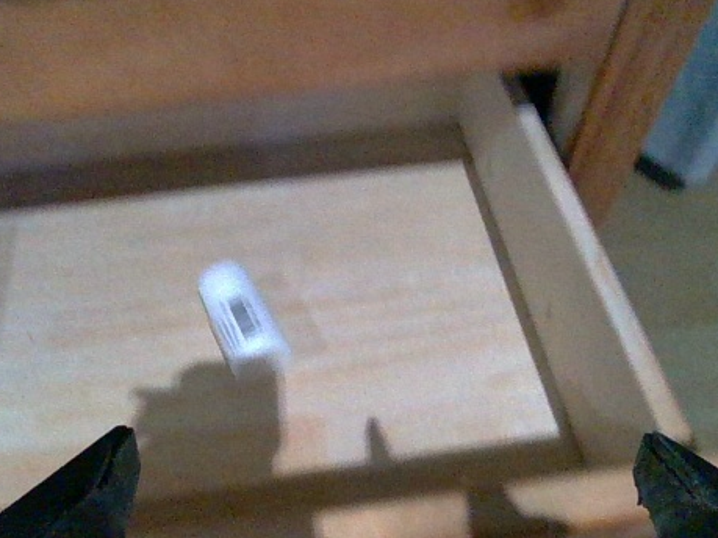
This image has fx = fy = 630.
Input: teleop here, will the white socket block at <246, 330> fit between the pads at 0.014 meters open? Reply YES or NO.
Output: NO.
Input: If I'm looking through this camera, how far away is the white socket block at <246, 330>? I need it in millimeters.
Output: About 297 millimeters.
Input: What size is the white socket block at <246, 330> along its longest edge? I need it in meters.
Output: I'd put the white socket block at <246, 330> at 0.062 meters.
